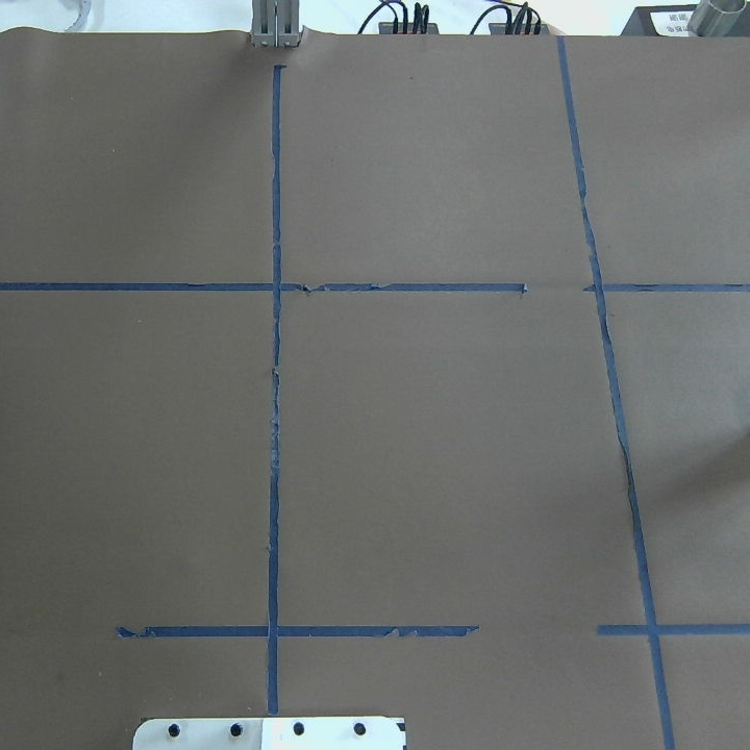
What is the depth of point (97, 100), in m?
0.991
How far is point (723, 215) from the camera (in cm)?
93.7
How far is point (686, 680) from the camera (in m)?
0.742
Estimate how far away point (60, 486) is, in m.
0.809
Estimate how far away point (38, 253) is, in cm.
90.9
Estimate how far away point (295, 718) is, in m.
0.718
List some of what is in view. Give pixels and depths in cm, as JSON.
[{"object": "white pedestal column with base", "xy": [215, 732], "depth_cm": 71.0}, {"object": "aluminium frame post", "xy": [274, 23], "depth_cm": 99.0}, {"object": "small metal cup", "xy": [706, 20], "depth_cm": 107.9}]
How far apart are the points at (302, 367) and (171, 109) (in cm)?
41.4
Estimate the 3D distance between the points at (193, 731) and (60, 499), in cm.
27.9
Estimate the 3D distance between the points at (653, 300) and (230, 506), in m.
0.571
